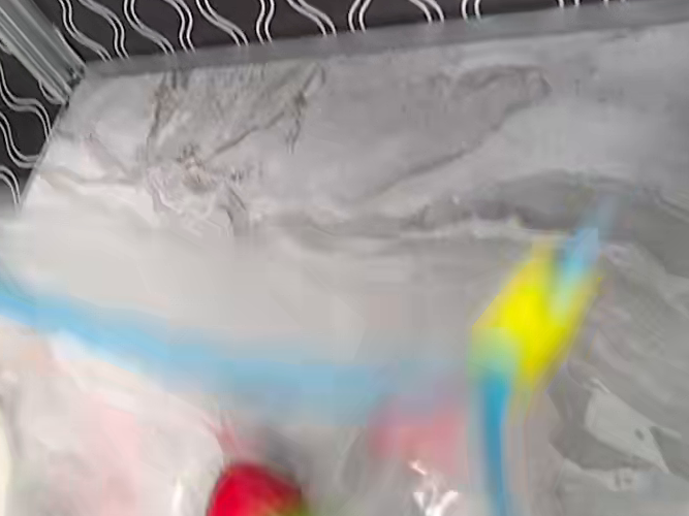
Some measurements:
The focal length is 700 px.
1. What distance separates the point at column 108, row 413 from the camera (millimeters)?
455 mm
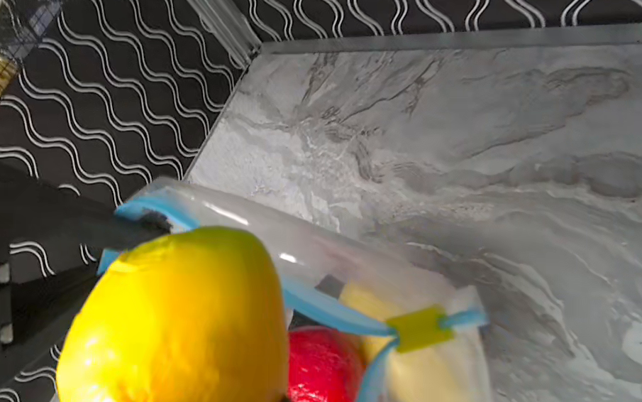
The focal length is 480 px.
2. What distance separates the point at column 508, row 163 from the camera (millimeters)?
451 mm
